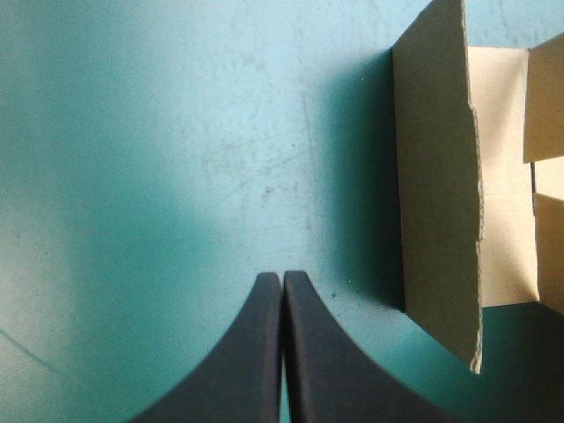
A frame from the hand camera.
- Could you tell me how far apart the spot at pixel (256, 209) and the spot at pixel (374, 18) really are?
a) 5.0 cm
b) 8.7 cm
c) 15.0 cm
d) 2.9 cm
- c)
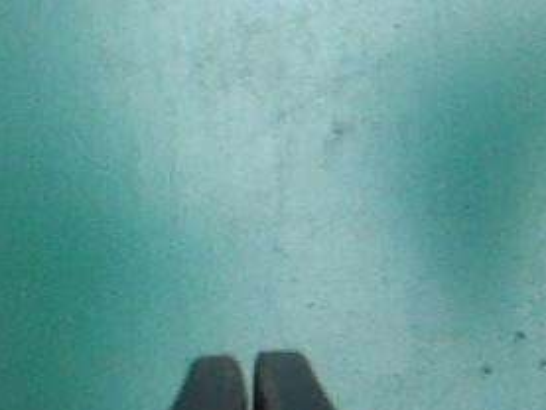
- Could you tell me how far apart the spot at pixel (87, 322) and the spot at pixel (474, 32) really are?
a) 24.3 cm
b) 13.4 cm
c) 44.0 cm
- b)
